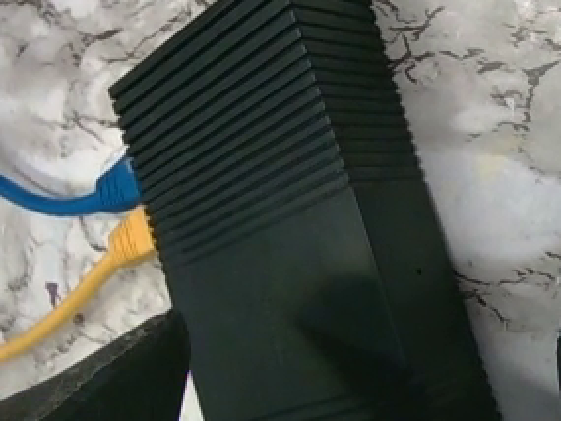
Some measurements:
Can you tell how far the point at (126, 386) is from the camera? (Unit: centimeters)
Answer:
Approximately 12 centimeters
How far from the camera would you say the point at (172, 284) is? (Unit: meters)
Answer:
Approximately 0.19 meters
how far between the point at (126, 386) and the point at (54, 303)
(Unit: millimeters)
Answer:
Approximately 171 millimeters
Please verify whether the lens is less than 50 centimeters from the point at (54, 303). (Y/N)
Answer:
Y
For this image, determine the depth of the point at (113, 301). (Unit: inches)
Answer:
Approximately 10 inches
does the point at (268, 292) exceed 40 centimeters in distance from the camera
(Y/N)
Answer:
N
